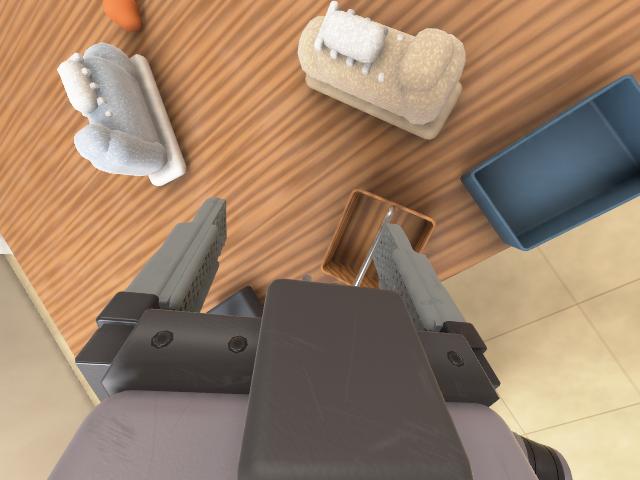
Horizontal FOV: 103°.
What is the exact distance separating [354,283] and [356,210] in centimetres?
12.1

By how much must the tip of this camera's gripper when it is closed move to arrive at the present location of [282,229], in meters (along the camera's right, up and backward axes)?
(-0.043, 0.009, -0.195)

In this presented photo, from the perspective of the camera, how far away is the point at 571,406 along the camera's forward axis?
0.899 metres

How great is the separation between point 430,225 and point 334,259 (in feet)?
0.410

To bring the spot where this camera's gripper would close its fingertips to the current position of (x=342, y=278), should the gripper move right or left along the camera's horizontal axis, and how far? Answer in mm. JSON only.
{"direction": "right", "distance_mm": 34}

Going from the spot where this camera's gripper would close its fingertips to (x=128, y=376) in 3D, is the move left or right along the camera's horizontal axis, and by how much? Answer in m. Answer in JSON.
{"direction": "left", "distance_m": 0.032}

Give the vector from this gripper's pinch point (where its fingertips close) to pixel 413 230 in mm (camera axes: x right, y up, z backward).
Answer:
(120, 5, -143)

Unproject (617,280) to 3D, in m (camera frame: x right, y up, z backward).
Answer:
(0.949, -0.129, -0.810)

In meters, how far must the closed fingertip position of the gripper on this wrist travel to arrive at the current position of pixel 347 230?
0.171

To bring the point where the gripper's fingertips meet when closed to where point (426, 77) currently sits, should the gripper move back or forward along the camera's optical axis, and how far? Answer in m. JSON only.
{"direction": "forward", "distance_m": 0.030}

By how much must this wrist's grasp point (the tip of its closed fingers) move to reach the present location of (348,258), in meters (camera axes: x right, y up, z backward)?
(0.046, -0.030, -0.171)

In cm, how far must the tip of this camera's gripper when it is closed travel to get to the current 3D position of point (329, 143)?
19.7

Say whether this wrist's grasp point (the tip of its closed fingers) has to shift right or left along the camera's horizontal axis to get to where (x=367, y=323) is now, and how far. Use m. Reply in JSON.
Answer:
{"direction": "right", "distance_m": 0.018}

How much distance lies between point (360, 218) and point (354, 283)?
0.381 ft

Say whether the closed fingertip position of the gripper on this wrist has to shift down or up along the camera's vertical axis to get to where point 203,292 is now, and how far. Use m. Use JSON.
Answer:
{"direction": "down", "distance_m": 0.030}

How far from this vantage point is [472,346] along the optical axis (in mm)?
89

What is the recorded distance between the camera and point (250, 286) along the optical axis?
1.241 ft

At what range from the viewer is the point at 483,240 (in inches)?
11.17

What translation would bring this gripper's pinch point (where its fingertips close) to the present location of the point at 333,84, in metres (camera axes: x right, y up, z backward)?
(0.022, 0.152, -0.099)

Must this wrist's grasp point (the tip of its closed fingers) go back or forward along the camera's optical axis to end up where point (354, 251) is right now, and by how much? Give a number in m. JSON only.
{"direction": "forward", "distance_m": 0.167}
